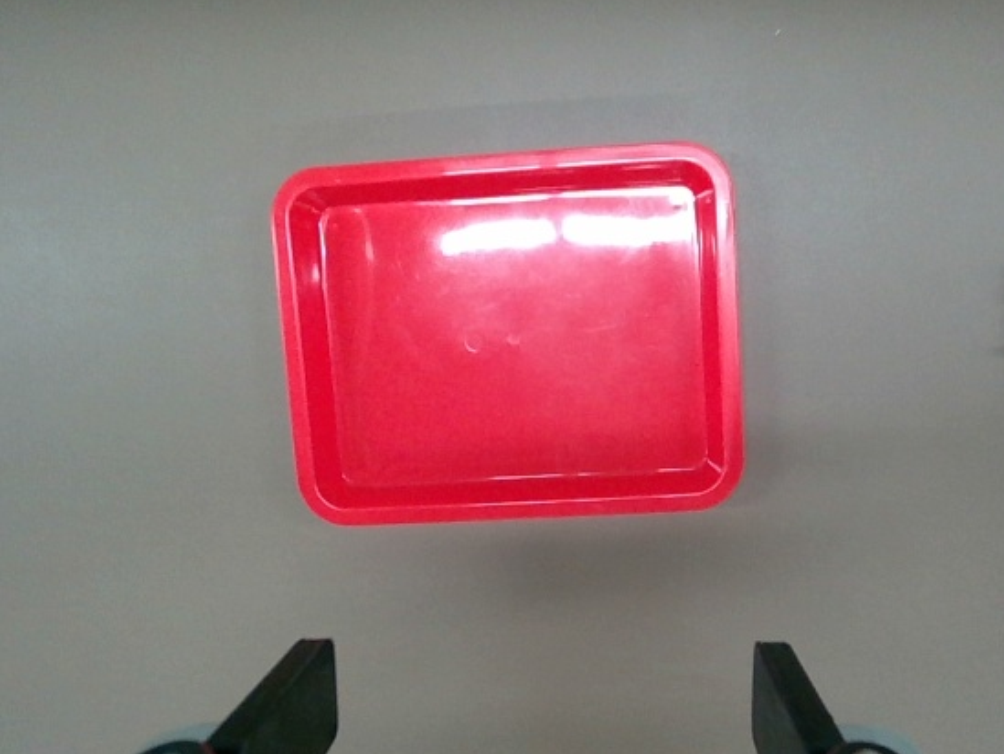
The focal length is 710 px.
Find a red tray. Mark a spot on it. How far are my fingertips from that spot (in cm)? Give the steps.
Where the fingertips would meet: pixel (546, 656), depth ≈ 16.4 cm
Red tray: pixel (512, 333), depth ≈ 54.0 cm
Ahead = object depth - fingertip depth = 54.0 - 16.4 = 37.6 cm
Right of the fingertips ≈ -4.9 cm
Down from the fingertips ≈ -10.4 cm
Straight-line distance = sqrt(ahead^2 + right^2 + down^2) = sqrt(37.6^2 + (-4.9)^2 + (-10.4)^2) = 39.3 cm
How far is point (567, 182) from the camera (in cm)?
51.8
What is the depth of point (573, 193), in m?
0.527
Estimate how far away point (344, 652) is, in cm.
57.4
